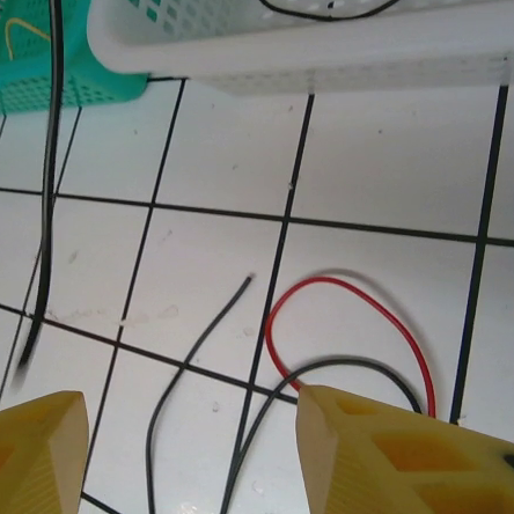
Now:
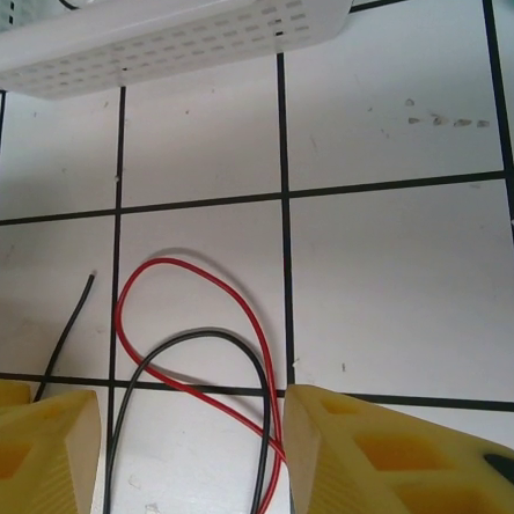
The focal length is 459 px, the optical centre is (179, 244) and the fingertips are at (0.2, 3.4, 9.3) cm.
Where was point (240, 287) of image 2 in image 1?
[410, 324]
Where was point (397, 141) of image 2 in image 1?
out of view
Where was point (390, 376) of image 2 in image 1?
out of view
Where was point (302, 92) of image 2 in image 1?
out of view
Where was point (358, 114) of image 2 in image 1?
out of view
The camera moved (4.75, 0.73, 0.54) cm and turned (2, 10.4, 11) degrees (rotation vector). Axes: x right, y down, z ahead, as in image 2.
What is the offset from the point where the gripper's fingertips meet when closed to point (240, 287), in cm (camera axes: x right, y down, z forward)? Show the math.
Same point in image 1: (410, 324)
Lens distortion: small
Corrected for the turn = (410, 324) rotated by (-2, -10.4, -11) degrees = (326, 299)
Shift in x = 326 - 240 = 86 px
Pixels from centre = 326 - 179 = 147 px
Depth = (focal length × move right - pixels from centre × move ahead) / shift = (459 × 4.75 - 147 × 0.54) / 86 = (2180.25 - 79.38) / 86 = 2100.87 / 86 = 24.4 cm
Right of the camera = (x - centre x) × depth / focal length = (240 - 179) × 24.4 / 459 = 3.2 cm
Down from the camera = (y - centre y) × depth / focal length = (287 - 244) × 24.4 / 459 = 2.3 cm
Offset = (right, down, depth) - fingertips = (3.2, 2.3, 24.4) - (0.2, 3.4, 9.3) = (3.0, -1.1, 15.1) cm
Between the fingers? no
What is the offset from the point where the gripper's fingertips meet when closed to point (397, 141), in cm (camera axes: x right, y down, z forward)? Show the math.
Same point in image 1: out of view, so can't triangulate
Depth ≈ 22.3 cm
Right of the camera = (x - centre x) × depth / focal length = (397 - 179) × 22.3 / 459 = 10.6 cm
Down from the camera = (y - centre y) × depth / focal length = (141 - 244) × 22.3 / 459 = -5.0 cm
Offset = (right, down, depth) - fingertips = (10.6, -5.0, 22.3) - (0.2, 3.4, 9.3) = (10.4, -8.4, 13.0) cm
Between the fingers? no
